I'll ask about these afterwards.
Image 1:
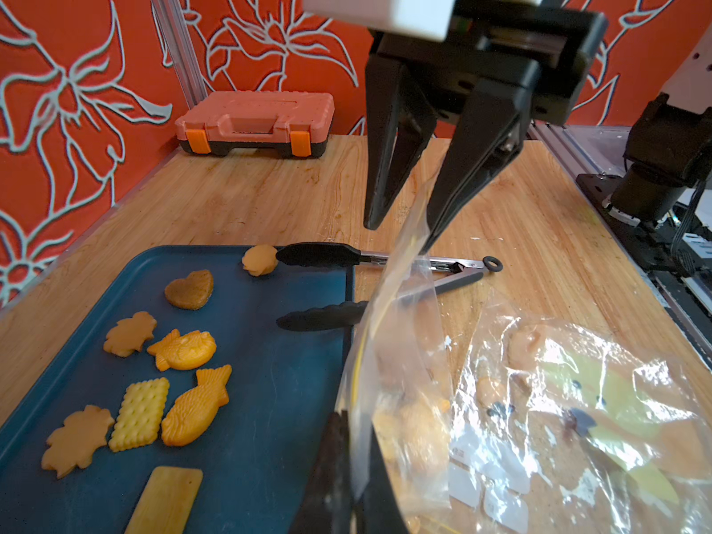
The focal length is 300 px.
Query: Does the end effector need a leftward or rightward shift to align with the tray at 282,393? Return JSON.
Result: {"value": "left"}
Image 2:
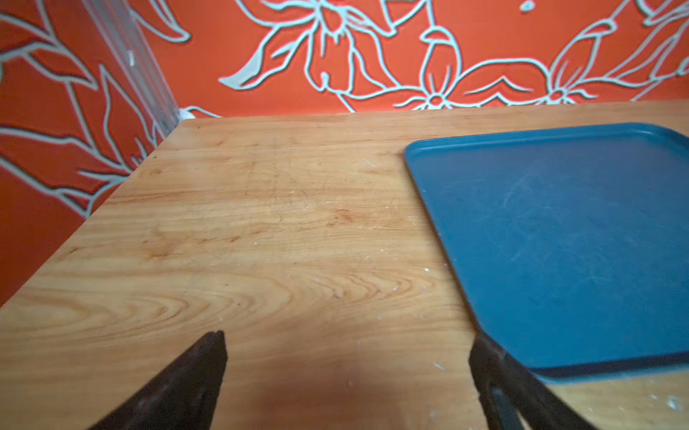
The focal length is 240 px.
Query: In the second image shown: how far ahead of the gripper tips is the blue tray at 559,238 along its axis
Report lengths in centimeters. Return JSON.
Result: {"value_cm": 12.5}
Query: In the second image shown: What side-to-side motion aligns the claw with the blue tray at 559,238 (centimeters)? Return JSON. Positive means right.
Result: {"right_cm": 19.5}
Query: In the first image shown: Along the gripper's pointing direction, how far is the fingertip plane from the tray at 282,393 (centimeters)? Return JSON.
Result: {"value_cm": 11.6}
